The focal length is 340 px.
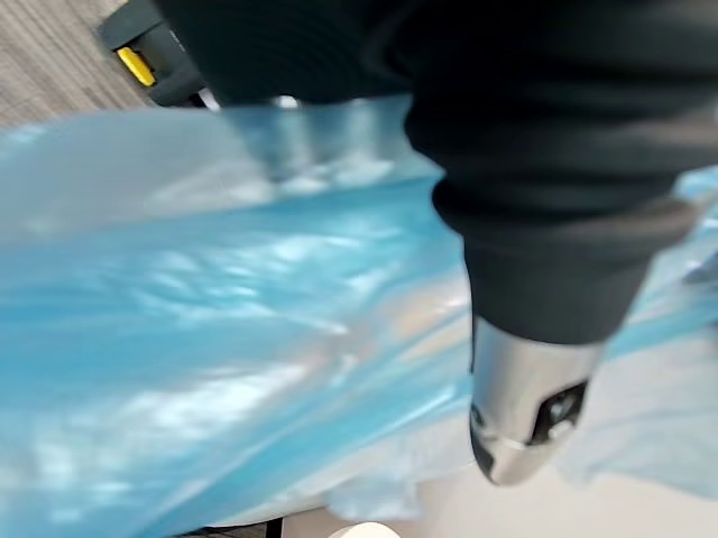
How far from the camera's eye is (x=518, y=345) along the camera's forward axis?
0.316 ft

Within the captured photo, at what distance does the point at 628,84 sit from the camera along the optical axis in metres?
0.052

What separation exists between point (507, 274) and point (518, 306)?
1.1 centimetres

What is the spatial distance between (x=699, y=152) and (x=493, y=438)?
10.2 centimetres

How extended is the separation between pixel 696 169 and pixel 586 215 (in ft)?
0.077

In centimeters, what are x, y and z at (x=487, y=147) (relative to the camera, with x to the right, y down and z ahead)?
(2.3, -2.6, 6.7)

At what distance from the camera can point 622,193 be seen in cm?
6.5

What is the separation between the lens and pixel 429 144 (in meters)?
0.076

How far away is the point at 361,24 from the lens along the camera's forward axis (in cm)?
7.0

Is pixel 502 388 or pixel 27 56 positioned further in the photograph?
pixel 27 56

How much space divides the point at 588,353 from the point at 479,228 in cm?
4.8

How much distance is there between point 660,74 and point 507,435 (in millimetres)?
107

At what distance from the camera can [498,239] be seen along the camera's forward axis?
77 mm

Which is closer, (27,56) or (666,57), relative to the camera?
(666,57)

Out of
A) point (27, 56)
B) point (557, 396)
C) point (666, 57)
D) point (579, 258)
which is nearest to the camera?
point (666, 57)

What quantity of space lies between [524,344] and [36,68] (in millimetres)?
1198

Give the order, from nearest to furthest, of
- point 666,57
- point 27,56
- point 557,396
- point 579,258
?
point 666,57, point 579,258, point 557,396, point 27,56

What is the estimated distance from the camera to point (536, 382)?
0.100 m

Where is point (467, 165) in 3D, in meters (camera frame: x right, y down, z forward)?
(0.021, -0.024, 0.072)

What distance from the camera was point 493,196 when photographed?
7.3 centimetres

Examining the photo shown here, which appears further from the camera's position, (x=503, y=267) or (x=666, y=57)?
(x=503, y=267)

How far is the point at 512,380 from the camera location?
10.4 cm

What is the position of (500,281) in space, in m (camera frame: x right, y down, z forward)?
(0.034, 0.001, 0.088)
